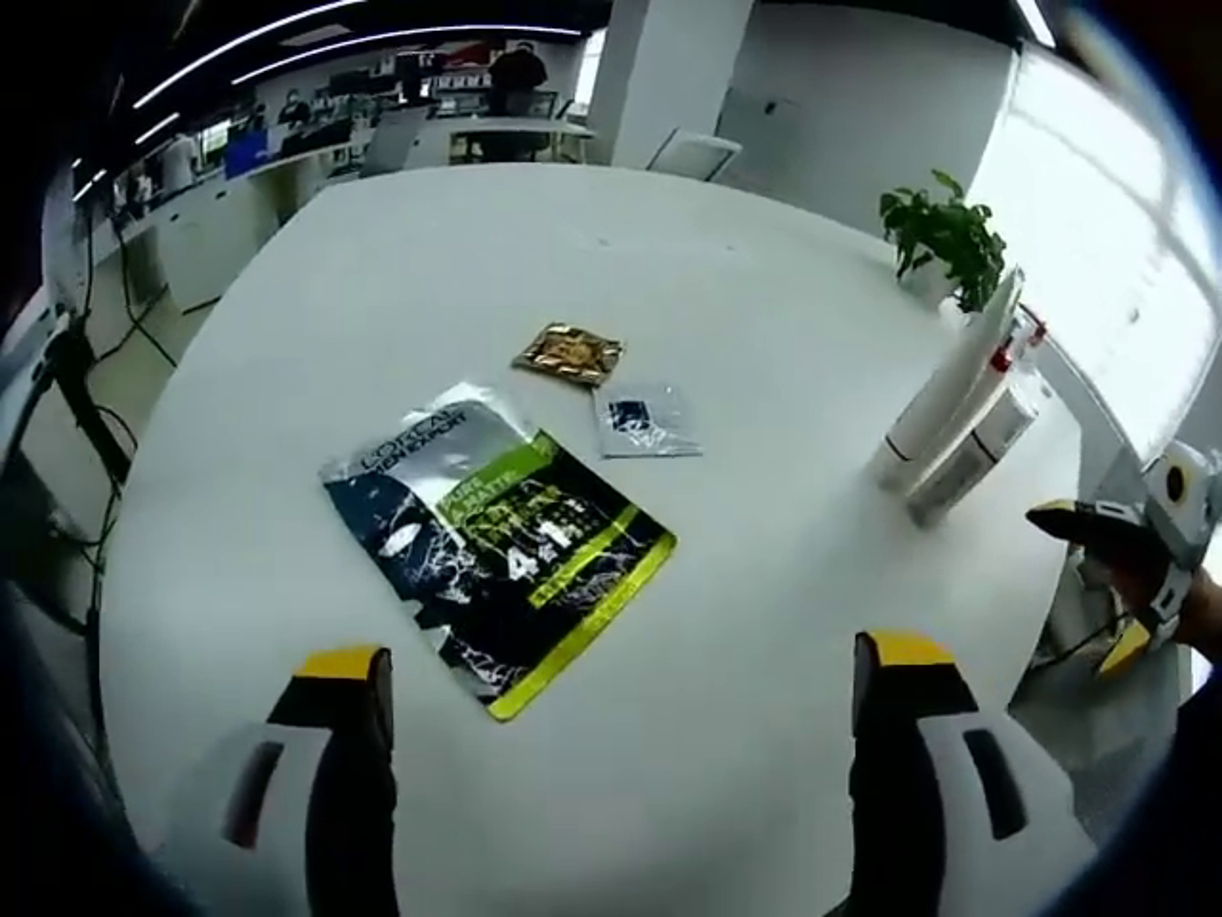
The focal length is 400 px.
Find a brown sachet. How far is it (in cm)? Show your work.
Position in the image: (569, 352)
Edges: (530, 342), (613, 367)
Span in the image = sqrt((613 - 530)^2 + (367 - 342)^2) = 87 px
Actual span: about 6.3 cm
Distance = focal length * actual span / span in the image = 400 * 6.3 / 87 = 29.0 cm
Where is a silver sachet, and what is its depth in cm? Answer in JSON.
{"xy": [646, 421], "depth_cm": 25.0}
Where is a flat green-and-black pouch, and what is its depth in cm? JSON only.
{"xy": [501, 545], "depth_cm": 17.7}
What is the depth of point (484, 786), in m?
0.110
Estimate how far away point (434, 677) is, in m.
0.134
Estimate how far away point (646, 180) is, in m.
0.777
